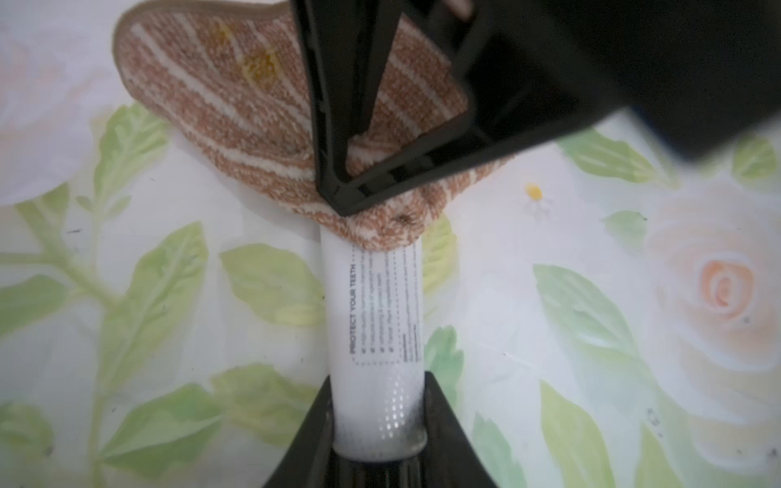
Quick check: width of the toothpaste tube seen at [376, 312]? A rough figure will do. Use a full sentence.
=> Width-wise, the toothpaste tube seen at [376, 312] comes in at 3 cm.
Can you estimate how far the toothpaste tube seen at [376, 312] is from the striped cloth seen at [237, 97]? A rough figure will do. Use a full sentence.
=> The estimated distance from the toothpaste tube seen at [376, 312] to the striped cloth seen at [237, 97] is 9 cm.
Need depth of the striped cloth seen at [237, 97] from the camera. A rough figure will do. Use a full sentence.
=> The range from the camera to the striped cloth seen at [237, 97] is 10 cm.
